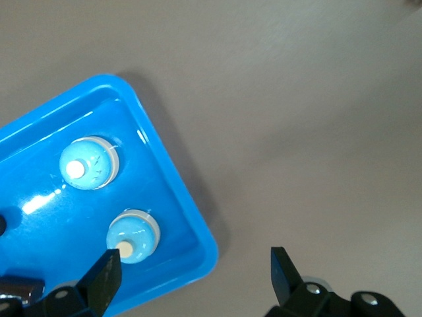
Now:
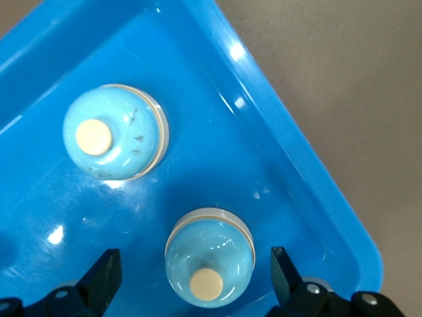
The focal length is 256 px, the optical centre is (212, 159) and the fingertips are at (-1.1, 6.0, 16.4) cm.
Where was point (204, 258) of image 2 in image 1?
[127, 236]
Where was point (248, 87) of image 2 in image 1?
[155, 150]
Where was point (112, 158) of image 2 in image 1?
[83, 180]
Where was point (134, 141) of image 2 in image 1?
[96, 173]
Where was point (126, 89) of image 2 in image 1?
[96, 141]
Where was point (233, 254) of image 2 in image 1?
[142, 237]
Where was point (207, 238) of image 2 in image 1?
[132, 227]
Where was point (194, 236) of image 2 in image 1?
[124, 225]
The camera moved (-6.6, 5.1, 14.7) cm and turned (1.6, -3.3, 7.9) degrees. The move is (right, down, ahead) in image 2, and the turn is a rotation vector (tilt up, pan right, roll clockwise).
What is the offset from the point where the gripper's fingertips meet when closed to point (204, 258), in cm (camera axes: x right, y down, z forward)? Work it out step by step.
Same point in image 1: (127, 236)
Lens distortion: small
Without the rotation = (127, 236) rotated by (-1.6, 3.3, -7.9) degrees = (154, 252)
Parallax in x = 154 - 204 = -50 px
Pixels from centre = 154 - 212 = -58 px
Depth = (focal length * move right - pixels from centre * move ahead) / parallax = (256 * (-6.6) - (-58) * 14.7) / (-50) = (-1689.6 - (-852.6)) / (-50) = -837 / (-50) = 16.7 cm
Right of the camera = (x - centre x) * depth / focal length = (204 - 212) * 16.7 / 256 = -0.5 cm
Down from the camera = (y - centre y) * depth / focal length = (258 - 159) * 16.7 / 256 = 6.5 cm
From the fingertips = (right, down, depth) - fingertips = (-0.5, 6.5, 16.7) - (-1.1, 6.0, 16.4) = (0.6, 0.5, 0.3) cm
Would the fingertips close on that exact spot? yes
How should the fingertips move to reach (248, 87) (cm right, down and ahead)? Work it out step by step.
Same point in image 1: (155, 150)
Lens distortion: small
Without the rotation = (155, 150) rotated by (-1.6, 3.3, -7.9) degrees = (170, 164)
Parallax in x = 170 - 248 = -78 px
Pixels from centre = 170 - 212 = -42 px
Depth = (focal length * move right - pixels from centre * move ahead) / parallax = (256 * (-6.6) - (-42) * 14.7) / (-78) = (-1689.6 - (-617.4)) / (-78) = -1072.2 / (-78) = 13.7 cm
Right of the camera = (x - centre x) * depth / focal length = (248 - 212) * 13.7 / 256 = 1.9 cm
Down from the camera = (y - centre y) * depth / focal length = (87 - 159) * 13.7 / 256 = -3.9 cm
From the fingertips = (right, down, depth) - fingertips = (1.9, -3.9, 13.7) - (-1.1, 6.0, 16.4) = (3.0, -9.9, -2.7) cm
Would the fingertips close on that exact spot? no
